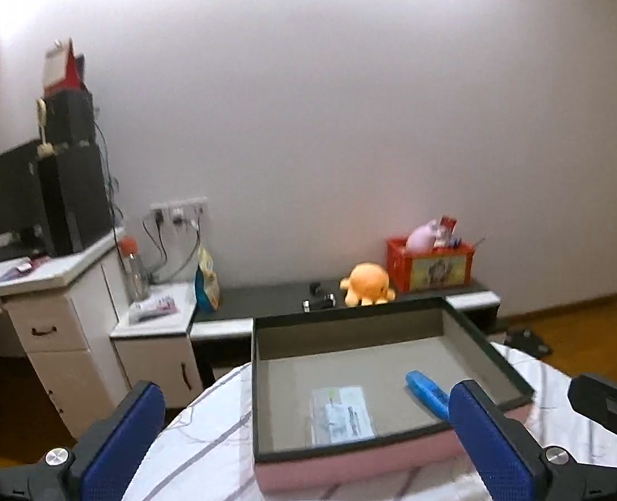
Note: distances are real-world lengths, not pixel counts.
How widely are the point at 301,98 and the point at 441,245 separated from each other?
0.82m

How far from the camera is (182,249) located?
136.0 cm

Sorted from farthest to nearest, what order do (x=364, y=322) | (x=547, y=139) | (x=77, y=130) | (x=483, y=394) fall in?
(x=547, y=139) > (x=77, y=130) > (x=364, y=322) > (x=483, y=394)

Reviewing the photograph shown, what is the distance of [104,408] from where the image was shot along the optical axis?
96.0cm

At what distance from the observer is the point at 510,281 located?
1.64m

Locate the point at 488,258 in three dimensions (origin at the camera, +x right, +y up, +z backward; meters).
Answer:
(0.909, -0.022, -1.575)

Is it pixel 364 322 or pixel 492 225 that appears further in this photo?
pixel 492 225

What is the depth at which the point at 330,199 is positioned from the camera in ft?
4.57

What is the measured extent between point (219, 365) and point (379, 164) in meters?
1.00

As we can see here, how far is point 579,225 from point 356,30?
164.5cm

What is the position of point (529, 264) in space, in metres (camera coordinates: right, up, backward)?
(1.219, -0.052, -1.623)

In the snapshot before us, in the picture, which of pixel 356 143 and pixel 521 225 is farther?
pixel 521 225

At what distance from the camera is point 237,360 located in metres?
1.16

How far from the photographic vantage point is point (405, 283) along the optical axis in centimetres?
131.3

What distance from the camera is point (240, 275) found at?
1443 mm

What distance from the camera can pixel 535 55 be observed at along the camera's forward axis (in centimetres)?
127.2

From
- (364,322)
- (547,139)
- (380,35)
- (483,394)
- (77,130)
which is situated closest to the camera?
(483,394)

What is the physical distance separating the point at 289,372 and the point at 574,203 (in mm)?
1986

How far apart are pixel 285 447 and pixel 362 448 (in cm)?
9.3

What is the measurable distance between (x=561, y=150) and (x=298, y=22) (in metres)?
1.47

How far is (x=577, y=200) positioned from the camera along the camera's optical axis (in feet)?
5.06

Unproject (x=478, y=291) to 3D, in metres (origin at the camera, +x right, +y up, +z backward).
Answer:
(0.698, -0.153, -1.280)
